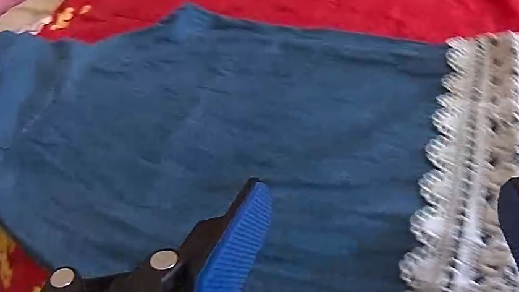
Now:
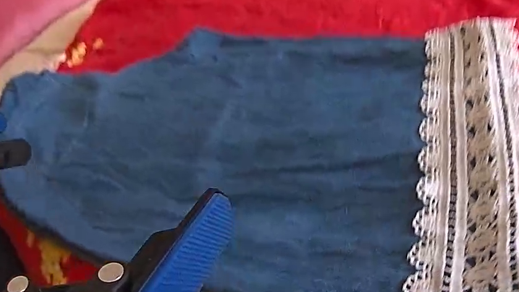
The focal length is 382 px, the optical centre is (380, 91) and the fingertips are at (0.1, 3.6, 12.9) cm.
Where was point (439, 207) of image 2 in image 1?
[438, 251]
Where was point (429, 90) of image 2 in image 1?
[445, 105]
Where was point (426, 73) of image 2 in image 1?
[445, 86]
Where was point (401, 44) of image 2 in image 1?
[415, 48]
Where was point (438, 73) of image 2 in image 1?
[458, 87]
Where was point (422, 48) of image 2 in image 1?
[442, 56]
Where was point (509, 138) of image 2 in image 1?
out of view
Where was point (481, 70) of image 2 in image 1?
[511, 89]
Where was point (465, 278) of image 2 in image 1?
out of view
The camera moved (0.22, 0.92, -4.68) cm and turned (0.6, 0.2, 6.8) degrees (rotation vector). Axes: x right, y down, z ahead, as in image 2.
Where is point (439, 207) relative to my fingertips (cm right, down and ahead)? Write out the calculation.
Match in image 1: (438, 251)
Lens distortion: too large to triangulate
Depth by eye ≈ 18.9 cm
Right of the camera ≈ 3.1 cm
Down from the camera ≈ 6.0 cm
From the fingertips = (right, down, depth) - fingertips = (3.1, 6.0, 18.9) - (0.1, 3.6, 12.9) = (3.0, 2.4, 6.0) cm
Would the fingertips close on that exact spot? no
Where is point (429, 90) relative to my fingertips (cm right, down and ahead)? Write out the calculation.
Match in image 1: (445, 105)
Lens distortion: small
Without the rotation = (445, 105) rotated by (-0.6, -0.2, -6.8) degrees = (445, 101)
Disparity in x = 445 - 429 = 16 px
Pixels from centre = 445 - 380 = 65 px
Depth = (focal length · move right - pixels from centre · move ahead) / disparity = (382 · 0.22 - 65 · (-4.68)) / 16 = (84.04 - (-304.2)) / 16 = 388.24 / 16 = 24.3 cm
Right of the camera = (x - centre x) · depth / focal length = (429 - 380) · 24.3 / 382 = 3.1 cm
Down from the camera = (y - centre y) · depth / focal length = (90 - 91) · 24.3 / 382 = -0.1 cm
From the fingertips = (right, down, depth) - fingertips = (3.1, -0.1, 24.3) - (0.1, 3.6, 12.9) = (3.0, -3.7, 11.4) cm
Would the fingertips close on that exact spot? no
